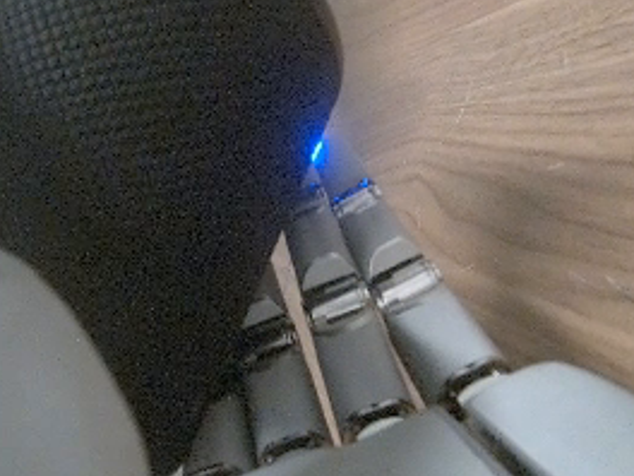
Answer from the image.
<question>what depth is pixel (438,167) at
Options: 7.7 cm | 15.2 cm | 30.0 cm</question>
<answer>30.0 cm</answer>
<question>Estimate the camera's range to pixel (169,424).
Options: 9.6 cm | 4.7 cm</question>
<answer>9.6 cm</answer>
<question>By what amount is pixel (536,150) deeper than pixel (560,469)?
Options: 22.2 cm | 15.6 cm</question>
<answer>15.6 cm</answer>
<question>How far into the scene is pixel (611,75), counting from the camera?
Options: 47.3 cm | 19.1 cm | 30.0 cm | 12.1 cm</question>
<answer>19.1 cm</answer>
